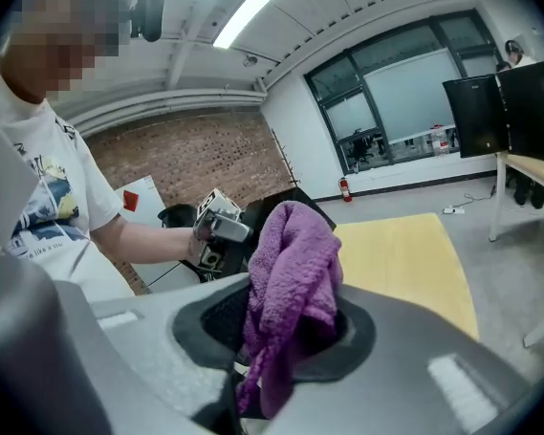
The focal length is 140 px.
What's the depth of the surface at 228,227 in this frame? (in mm) Tell me briefly.
Estimated at 204 mm.
Measured from the camera, is the surface at 236,216 farther than the point seen at 228,227? Return a boolean.
True
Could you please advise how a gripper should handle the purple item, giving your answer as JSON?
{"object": "purple cloth", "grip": "gentle but firm pinch on a thick fold", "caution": "keep loose ends from snagging in the gripper"}
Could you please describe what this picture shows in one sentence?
A gripper's-eye view of an indoor workspace shows a fuzzy purple cloth in front of a yellow tabletop, with a person in a white T-shirt on the left and a brick wall and windows behind.
For this image, determine the depth of the surface at 288,149. (in mm) Answer in a sentence.
That's 2682 mm.
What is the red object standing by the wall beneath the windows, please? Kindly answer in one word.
Extinguisher
How far away does the surface at 229,223 sit from the point where this was shot? (in mm) Tell me briefly.
About 204 mm from the camera.
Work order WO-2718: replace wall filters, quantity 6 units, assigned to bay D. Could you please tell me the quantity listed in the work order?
The work order lists a quantity of 6 units.
